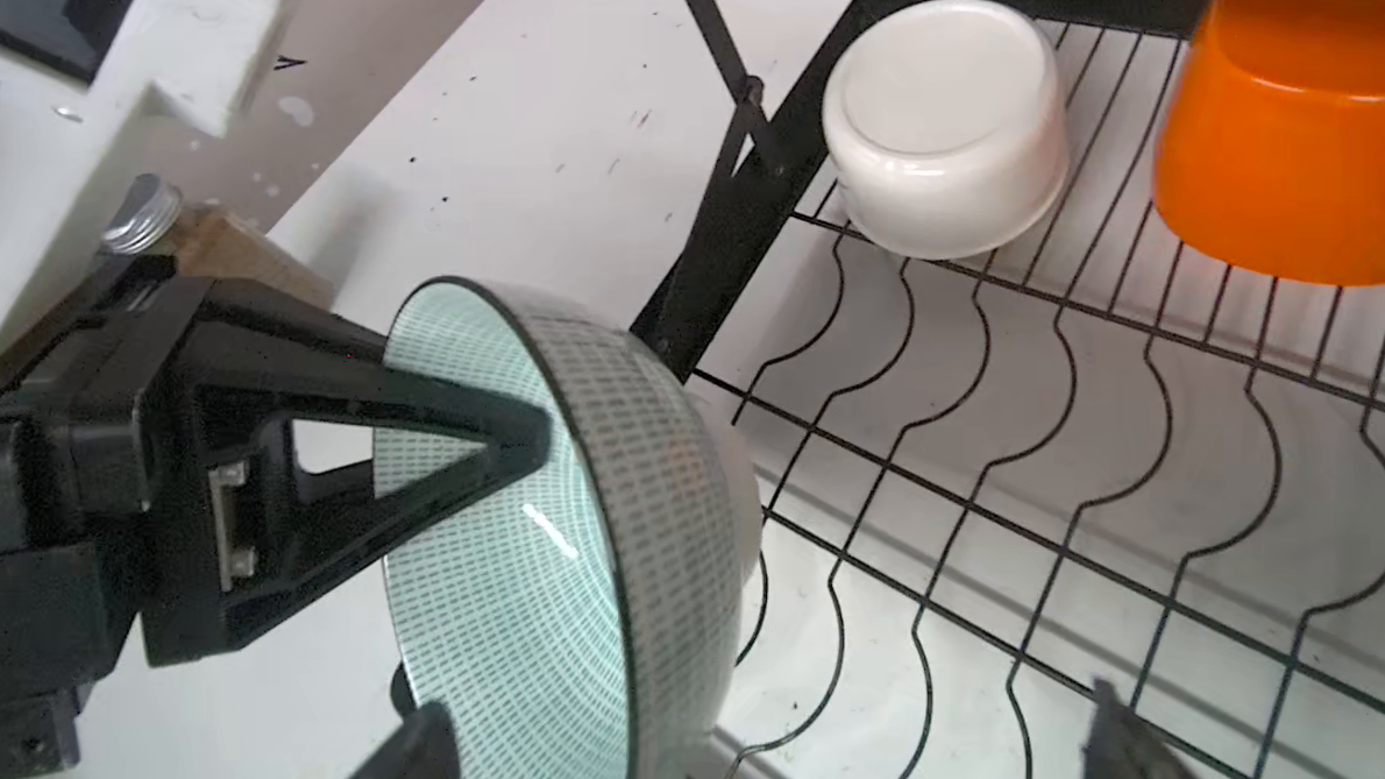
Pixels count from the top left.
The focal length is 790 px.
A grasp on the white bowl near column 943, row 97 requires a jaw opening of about 3.8in.
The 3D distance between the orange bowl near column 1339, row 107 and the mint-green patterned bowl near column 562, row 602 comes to 10.7in.
